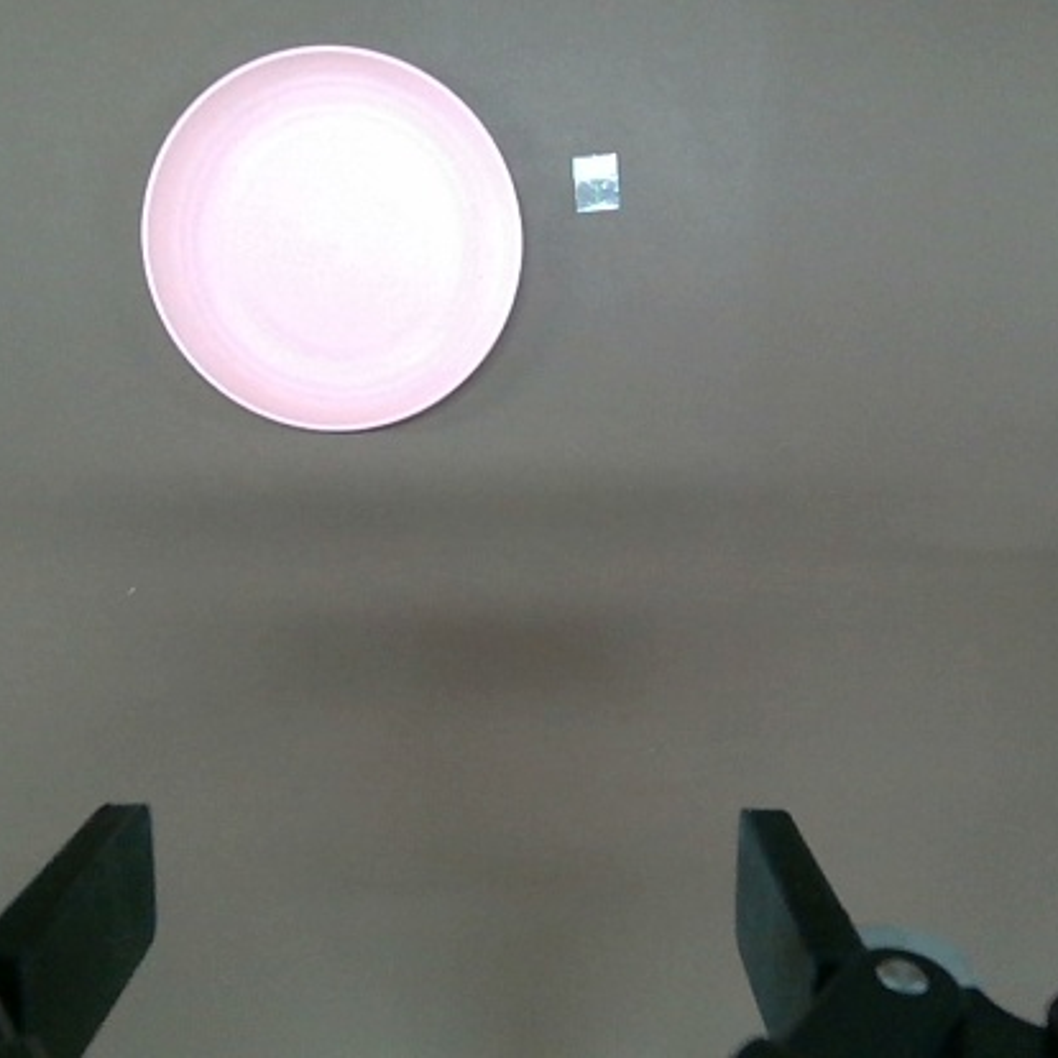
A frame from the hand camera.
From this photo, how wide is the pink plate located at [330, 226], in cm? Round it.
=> Around 20 cm, I'd say.
